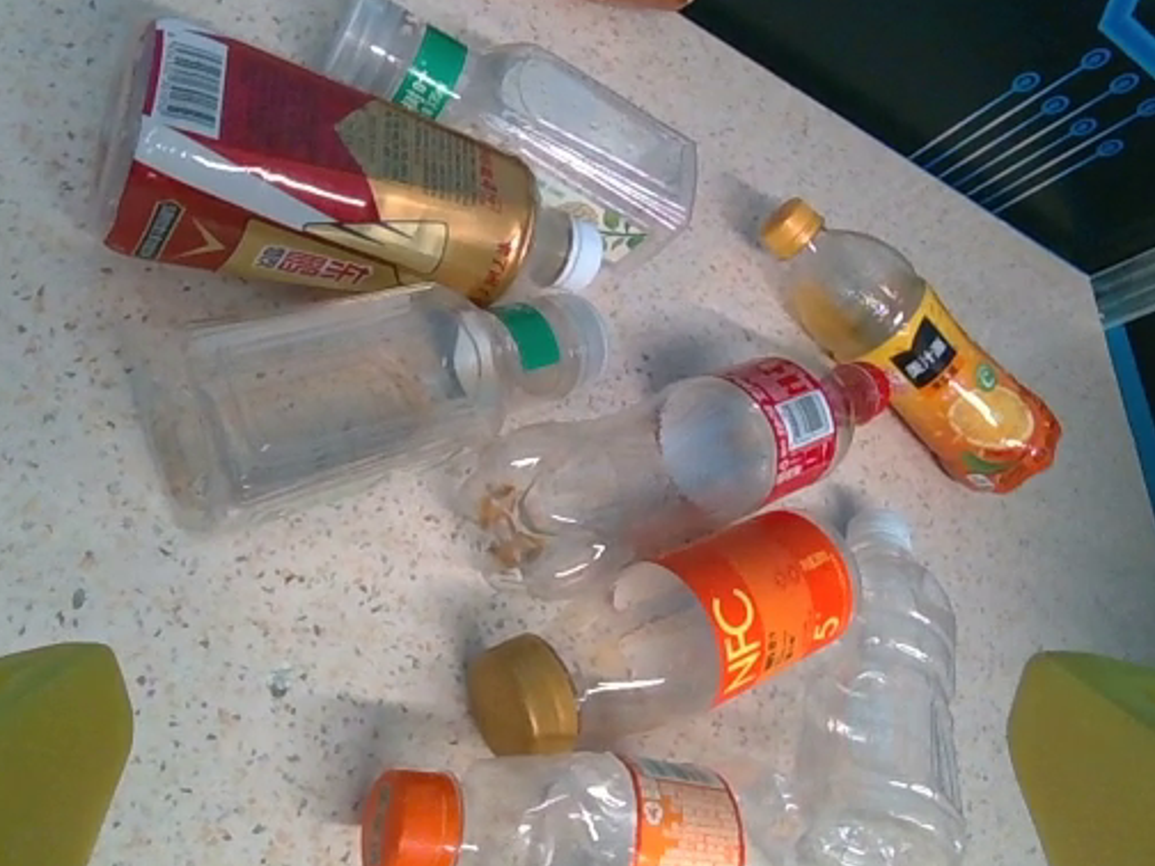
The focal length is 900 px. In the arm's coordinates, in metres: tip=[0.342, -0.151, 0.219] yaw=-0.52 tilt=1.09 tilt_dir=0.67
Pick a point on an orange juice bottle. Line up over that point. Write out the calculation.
Orange juice bottle: at (853, 289)
Where the gripper would land: (124, 779)
Error right in the image ≈ 0.293 m
Error up in the image ≈ 0.245 m
Image right, in the arm's axes = (cos(yaw), sin(yaw)) = (cos(-0.52), sin(-0.52)) = (0.868, -0.497)
Image up, in the arm's axes = (-sin(yaw), cos(yaw)) = (0.497, 0.868)
Move = error right × image right + error up × image up = 0.293 × (0.868, -0.497) + 0.245 × (0.497, 0.868) = (0.376, 0.067) m
New position = tip + move = (0.342, -0.151) + (0.376, 0.067) = (0.718, -0.084) m
Length of the move = √(0.376² + 0.067²) = 0.382 m
Lined up to begin with (within 0.02 m)? 0.382 ≥ 0.02, so no
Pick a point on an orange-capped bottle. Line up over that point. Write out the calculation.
Orange-capped bottle: at (700, 622)
Where the gripper would land: (124, 779)
Error right in the image ≈ 0.162 m
Error up in the image ≈ 0.055 m
Image right, in the arm's axes = (cos(yaw), sin(yaw)) = (cos(-0.52), sin(-0.52)) = (0.868, -0.497)
Image up, in the arm's axes = (-sin(yaw), cos(yaw)) = (0.497, 0.868)
Move = error right × image right + error up × image up = 0.162 × (0.868, -0.497) + 0.055 × (0.497, 0.868) = (0.168, -0.033) m
New position = tip + move = (0.342, -0.151) + (0.168, -0.033) = (0.510, -0.184) m
Length of the move = √(0.168² + (-0.033)²) = 0.171 m
Lined up to begin with (within 0.02 m)? 0.171 ≥ 0.02, so no
